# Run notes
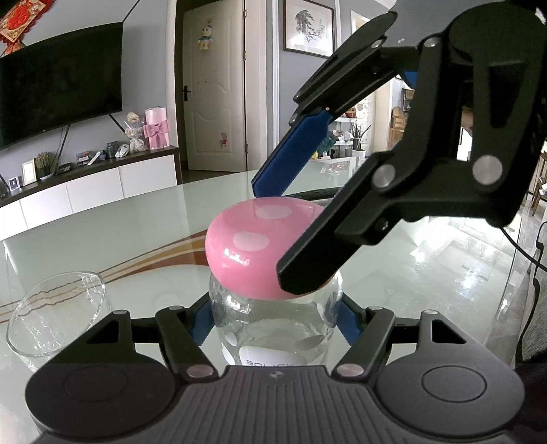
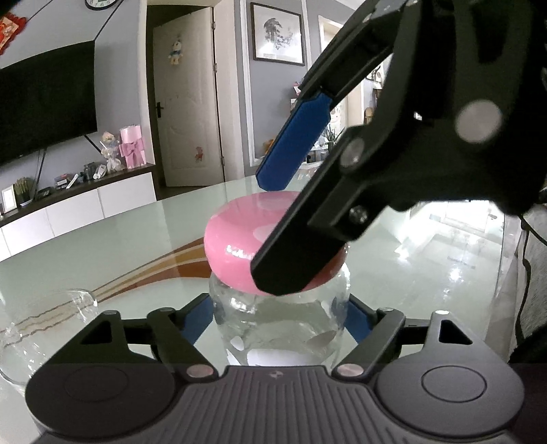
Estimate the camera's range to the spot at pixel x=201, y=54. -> 2.408 meters
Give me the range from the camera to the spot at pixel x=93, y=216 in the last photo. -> 1.693 meters
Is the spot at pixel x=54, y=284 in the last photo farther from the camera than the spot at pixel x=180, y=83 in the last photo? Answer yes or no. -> No
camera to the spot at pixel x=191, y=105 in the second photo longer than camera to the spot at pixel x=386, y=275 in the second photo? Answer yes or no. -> Yes
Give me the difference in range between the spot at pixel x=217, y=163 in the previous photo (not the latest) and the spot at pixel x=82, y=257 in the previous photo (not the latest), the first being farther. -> 3.036 meters
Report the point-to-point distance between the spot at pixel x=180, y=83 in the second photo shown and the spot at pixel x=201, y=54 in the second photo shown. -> 0.473 meters
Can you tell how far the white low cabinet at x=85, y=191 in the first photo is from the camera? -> 1.614 meters
